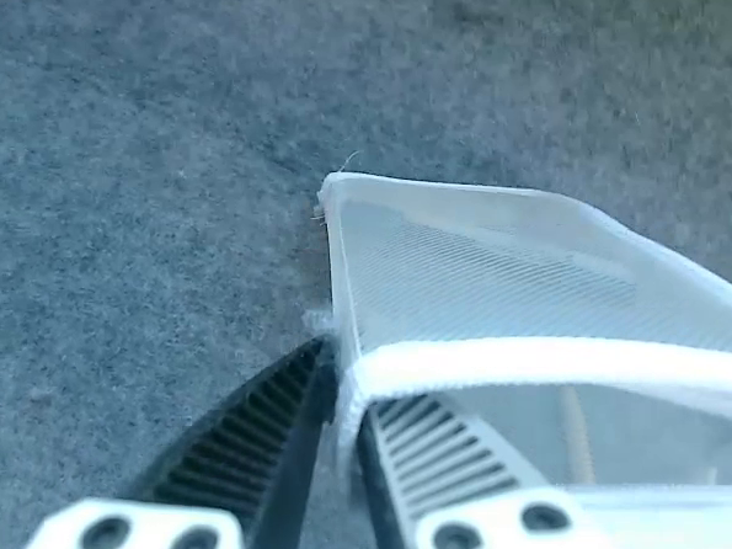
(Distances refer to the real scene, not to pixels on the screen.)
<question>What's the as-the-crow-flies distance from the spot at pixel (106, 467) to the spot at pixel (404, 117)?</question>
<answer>24.0 cm</answer>
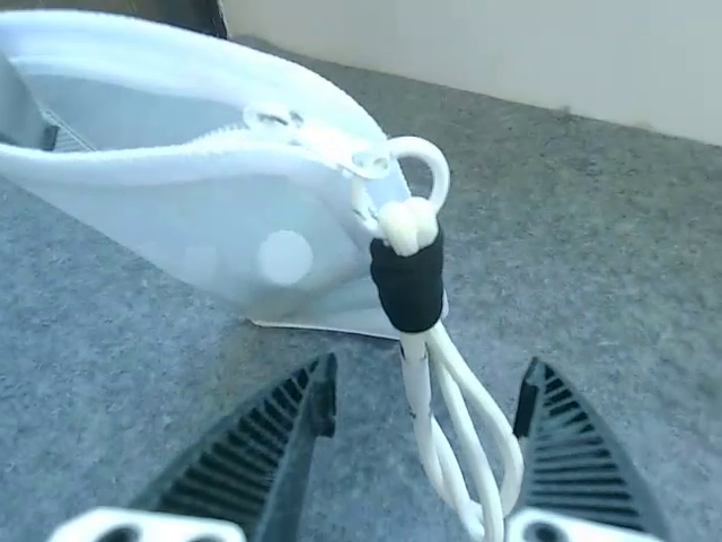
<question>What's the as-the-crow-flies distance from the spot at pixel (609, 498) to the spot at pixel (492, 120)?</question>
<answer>41.3 cm</answer>
